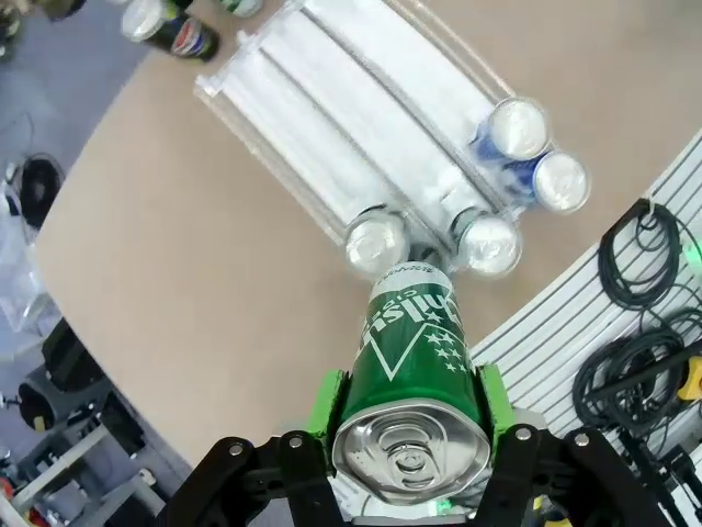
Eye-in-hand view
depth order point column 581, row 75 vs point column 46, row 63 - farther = point column 46, row 63
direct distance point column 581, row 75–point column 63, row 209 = 785 mm
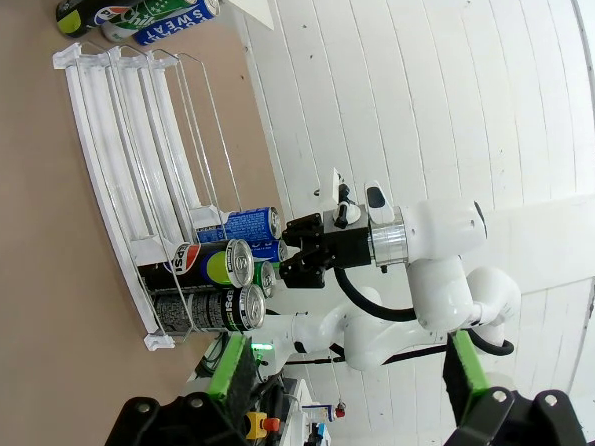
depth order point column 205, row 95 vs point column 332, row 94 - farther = point column 332, row 94
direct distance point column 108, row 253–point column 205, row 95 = 415 mm
